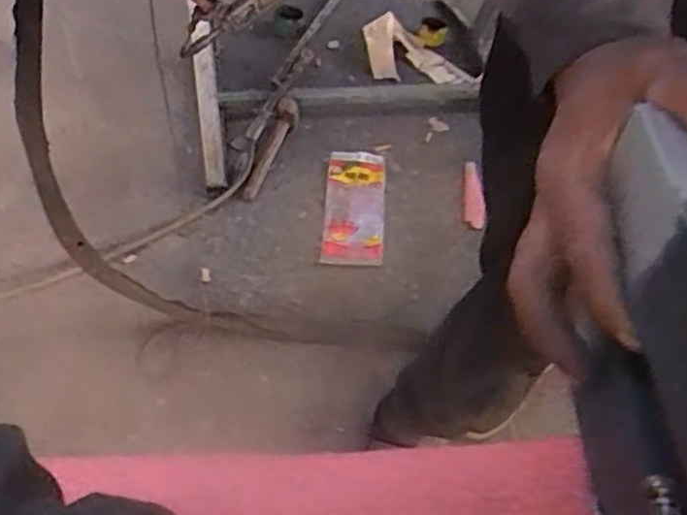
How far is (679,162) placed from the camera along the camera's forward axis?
294 mm

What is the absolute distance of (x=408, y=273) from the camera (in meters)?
1.520

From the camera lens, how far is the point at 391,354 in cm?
138.1

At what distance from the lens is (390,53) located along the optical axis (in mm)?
1977

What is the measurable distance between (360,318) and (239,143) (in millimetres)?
509

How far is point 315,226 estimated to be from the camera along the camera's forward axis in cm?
160.9

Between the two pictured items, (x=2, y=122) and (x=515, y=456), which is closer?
(x=515, y=456)

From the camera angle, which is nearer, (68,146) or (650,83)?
(650,83)

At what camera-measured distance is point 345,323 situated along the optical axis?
1.438m

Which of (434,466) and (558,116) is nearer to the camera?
(434,466)

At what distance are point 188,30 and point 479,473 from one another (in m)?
1.024

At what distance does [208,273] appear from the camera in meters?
1.495

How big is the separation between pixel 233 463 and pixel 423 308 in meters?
1.132

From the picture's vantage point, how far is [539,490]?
32.5cm

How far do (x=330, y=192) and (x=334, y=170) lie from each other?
0.067 m

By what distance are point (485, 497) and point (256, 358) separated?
108.1cm

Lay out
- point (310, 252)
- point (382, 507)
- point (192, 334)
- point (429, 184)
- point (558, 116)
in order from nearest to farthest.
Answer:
point (382, 507), point (558, 116), point (192, 334), point (310, 252), point (429, 184)

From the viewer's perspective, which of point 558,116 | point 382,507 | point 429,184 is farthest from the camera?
point 429,184

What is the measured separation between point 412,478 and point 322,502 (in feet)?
0.137

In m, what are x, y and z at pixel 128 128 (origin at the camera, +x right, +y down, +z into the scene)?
(-0.513, -0.308, 1.750)

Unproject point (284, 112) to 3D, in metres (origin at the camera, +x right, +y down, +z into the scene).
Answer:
(-0.139, -0.344, 1.751)

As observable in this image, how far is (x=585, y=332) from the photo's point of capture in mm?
342

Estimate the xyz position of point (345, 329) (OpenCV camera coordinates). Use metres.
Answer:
(0.004, 0.138, 1.430)
